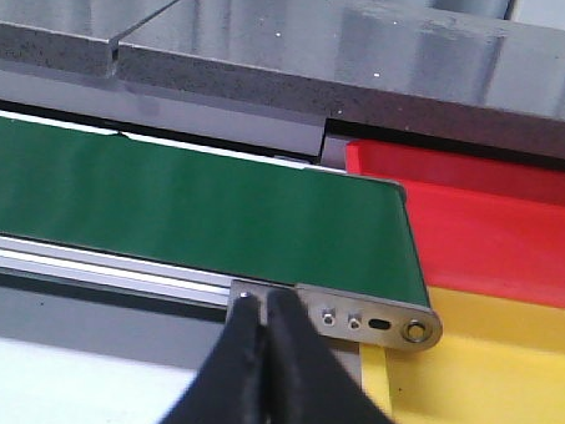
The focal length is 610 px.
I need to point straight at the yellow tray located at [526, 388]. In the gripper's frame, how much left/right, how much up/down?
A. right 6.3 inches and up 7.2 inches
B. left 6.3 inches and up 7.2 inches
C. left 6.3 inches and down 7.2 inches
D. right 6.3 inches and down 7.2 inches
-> D
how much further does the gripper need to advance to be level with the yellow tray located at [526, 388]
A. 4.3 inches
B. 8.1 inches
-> B
